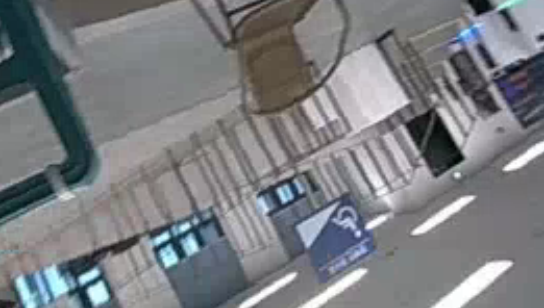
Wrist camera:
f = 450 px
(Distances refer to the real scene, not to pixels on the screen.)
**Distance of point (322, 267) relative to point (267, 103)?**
2.22 metres

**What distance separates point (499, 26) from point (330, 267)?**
3.92 metres

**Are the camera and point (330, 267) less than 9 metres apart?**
Yes

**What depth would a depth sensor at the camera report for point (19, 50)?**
0.19 metres

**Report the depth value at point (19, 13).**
0.19 metres

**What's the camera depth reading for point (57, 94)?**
0.19 metres

